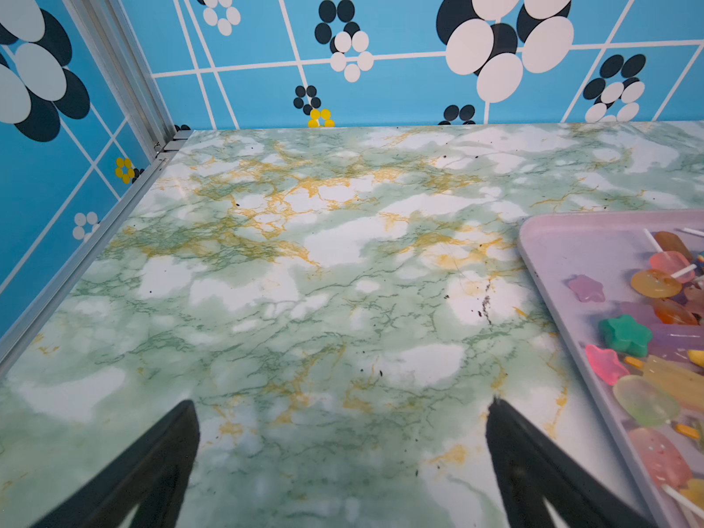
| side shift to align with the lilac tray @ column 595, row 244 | Right: 21 cm |
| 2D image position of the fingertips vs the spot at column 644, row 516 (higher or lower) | Higher |
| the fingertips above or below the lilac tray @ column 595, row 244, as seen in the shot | Below |
